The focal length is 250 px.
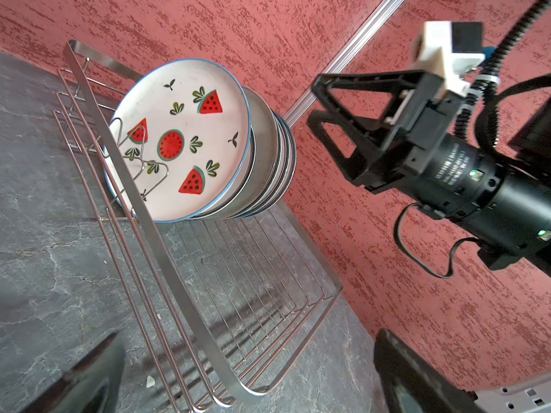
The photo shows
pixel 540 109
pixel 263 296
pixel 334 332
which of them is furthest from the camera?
pixel 334 332

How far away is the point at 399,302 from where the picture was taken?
2.438ft

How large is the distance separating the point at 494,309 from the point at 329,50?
0.777 metres

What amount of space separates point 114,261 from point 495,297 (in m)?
0.809

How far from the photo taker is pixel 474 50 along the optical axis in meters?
0.216

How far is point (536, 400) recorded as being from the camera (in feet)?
1.166

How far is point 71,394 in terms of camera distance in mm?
63

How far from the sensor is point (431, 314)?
0.709 metres

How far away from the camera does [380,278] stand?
768 millimetres

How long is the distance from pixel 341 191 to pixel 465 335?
0.455 m

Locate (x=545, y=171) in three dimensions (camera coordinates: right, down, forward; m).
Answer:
(0.190, -0.023, 0.199)

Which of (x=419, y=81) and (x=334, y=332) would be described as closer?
(x=419, y=81)

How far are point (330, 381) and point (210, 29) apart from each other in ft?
2.195

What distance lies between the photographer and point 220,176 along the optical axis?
11.68 inches

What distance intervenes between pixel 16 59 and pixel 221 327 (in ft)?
1.562

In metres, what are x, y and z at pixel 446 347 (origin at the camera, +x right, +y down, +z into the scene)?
(0.426, 0.332, 0.691)

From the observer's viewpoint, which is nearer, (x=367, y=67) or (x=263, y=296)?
(x=263, y=296)

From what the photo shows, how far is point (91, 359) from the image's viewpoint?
0.074 metres

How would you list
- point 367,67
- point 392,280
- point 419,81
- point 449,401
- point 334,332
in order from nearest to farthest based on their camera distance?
point 449,401 → point 419,81 → point 334,332 → point 392,280 → point 367,67

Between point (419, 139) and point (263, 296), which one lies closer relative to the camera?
point (419, 139)

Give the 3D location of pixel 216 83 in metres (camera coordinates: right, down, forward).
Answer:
(-0.079, -0.151, 0.320)

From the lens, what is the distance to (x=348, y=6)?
2.324 feet

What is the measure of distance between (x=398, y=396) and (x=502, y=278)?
2.465 ft
